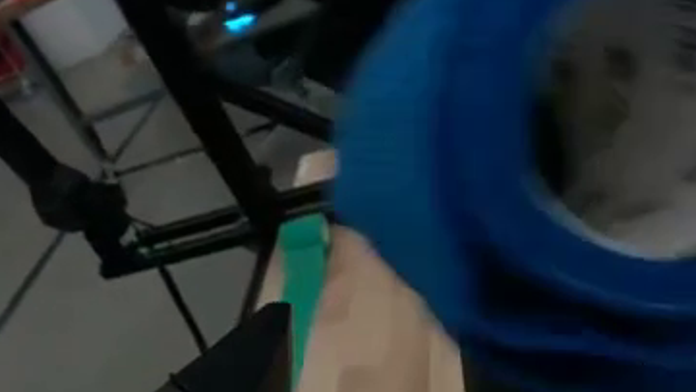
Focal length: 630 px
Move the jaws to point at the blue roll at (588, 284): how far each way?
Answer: Right: 2 centimetres; up: 3 centimetres.
